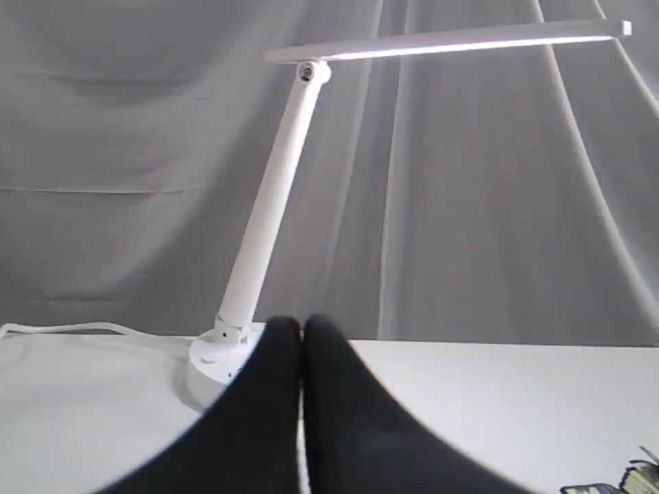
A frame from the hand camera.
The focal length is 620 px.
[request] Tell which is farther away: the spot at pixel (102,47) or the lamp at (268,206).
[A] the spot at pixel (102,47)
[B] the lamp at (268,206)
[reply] [A] the spot at pixel (102,47)
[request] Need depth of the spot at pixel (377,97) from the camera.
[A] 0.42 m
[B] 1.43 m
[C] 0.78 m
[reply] [B] 1.43 m
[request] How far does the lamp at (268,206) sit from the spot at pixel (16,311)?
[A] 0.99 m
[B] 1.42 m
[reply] [A] 0.99 m
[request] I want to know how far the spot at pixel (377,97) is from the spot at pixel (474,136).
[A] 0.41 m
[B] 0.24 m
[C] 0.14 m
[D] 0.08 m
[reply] [B] 0.24 m
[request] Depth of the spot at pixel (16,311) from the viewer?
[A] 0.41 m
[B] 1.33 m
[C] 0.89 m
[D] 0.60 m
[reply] [B] 1.33 m
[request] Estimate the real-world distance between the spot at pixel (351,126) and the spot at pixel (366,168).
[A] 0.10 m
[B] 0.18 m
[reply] [A] 0.10 m
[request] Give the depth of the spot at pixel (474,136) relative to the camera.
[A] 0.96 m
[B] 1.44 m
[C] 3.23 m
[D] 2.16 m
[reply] [B] 1.44 m
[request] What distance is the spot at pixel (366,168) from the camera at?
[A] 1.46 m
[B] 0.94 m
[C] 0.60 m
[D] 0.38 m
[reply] [A] 1.46 m
